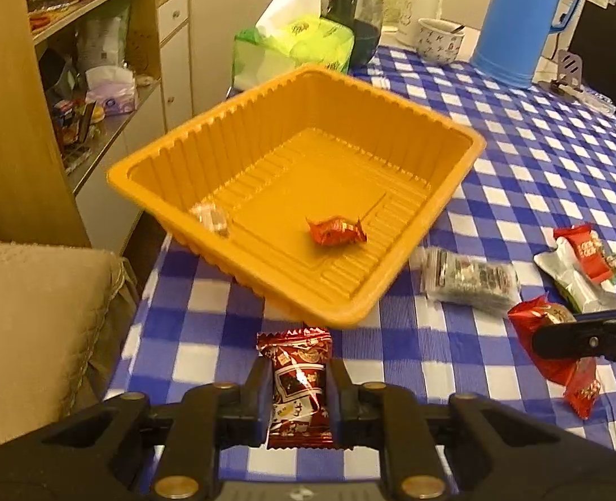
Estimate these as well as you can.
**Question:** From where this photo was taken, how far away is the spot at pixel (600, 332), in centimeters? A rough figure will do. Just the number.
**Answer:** 16

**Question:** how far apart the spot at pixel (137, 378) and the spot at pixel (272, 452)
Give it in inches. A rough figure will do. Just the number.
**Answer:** 4

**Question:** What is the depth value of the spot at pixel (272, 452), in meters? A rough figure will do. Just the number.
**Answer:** 0.23

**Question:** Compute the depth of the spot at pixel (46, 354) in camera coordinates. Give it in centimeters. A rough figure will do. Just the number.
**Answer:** 56

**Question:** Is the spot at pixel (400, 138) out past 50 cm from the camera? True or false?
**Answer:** false

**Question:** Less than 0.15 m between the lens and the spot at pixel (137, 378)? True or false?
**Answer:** false

